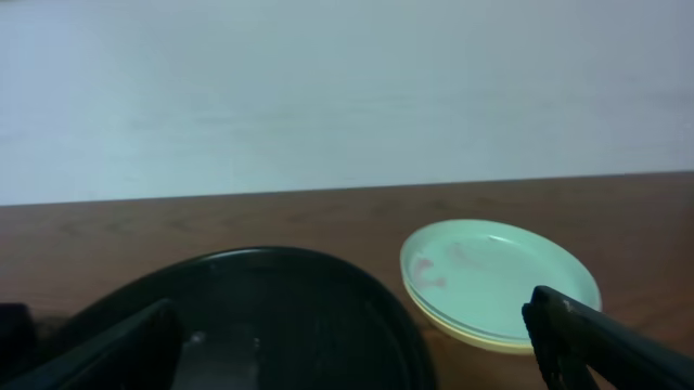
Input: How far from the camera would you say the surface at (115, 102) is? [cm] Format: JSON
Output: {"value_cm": 58.4}
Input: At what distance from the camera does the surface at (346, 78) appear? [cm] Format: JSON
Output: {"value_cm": 55.9}
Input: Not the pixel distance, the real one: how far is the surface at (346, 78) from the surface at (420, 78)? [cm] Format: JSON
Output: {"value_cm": 11.7}
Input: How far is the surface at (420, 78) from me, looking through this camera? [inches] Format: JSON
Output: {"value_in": 22.0}
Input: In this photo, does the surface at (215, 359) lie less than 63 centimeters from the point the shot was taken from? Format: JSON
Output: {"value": true}
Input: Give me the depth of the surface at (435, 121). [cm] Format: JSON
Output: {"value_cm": 58.7}
